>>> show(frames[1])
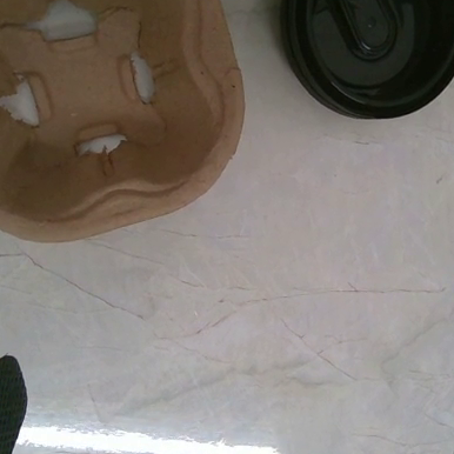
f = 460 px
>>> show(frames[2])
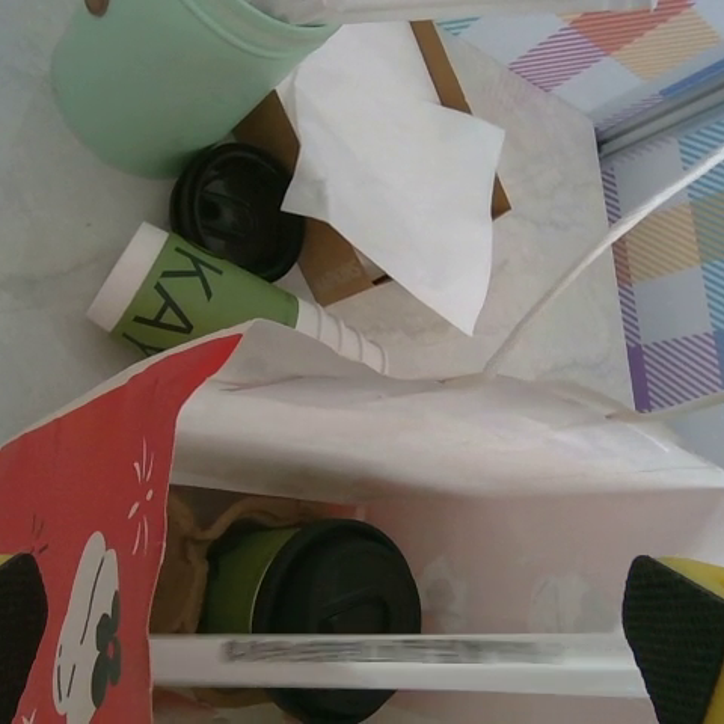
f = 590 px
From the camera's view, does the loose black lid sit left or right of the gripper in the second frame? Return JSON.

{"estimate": "left"}

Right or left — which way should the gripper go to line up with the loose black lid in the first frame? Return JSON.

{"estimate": "right"}

